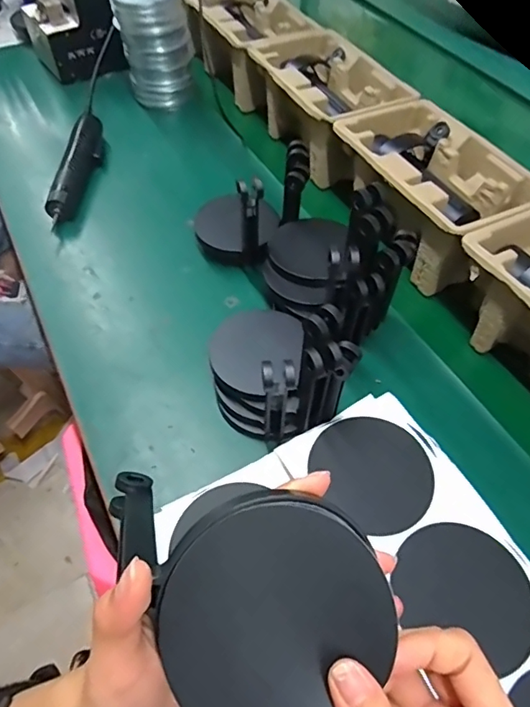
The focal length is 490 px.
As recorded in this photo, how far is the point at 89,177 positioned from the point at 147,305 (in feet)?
0.78

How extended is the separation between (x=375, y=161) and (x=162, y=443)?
38.1 cm

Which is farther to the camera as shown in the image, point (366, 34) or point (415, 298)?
point (366, 34)

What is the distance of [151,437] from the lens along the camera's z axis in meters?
0.45

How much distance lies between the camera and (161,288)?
56.0 cm

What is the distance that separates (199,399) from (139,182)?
35.8 centimetres

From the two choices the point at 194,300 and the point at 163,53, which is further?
the point at 163,53

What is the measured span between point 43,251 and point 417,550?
51.2 centimetres

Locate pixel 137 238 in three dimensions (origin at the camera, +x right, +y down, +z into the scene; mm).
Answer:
(-156, -141, 603)

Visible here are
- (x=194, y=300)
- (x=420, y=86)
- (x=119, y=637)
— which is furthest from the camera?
(x=420, y=86)

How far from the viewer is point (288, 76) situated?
659 millimetres

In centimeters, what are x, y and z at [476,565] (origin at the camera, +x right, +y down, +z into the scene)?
(14.7, 14.8, 34.4)

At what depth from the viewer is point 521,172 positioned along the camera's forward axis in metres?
0.55

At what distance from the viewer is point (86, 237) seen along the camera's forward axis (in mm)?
610

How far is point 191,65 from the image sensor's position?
746mm

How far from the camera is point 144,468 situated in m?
0.44

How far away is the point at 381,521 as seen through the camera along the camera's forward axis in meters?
0.36

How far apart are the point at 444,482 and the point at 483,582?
7.1cm

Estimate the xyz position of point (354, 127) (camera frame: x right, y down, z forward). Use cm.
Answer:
(10.6, -26.8, 58.4)

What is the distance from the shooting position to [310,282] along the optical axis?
0.49m

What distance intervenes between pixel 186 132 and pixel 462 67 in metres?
0.65

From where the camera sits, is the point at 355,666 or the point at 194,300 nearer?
the point at 355,666

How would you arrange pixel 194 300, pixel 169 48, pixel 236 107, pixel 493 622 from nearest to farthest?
1. pixel 493 622
2. pixel 194 300
3. pixel 169 48
4. pixel 236 107
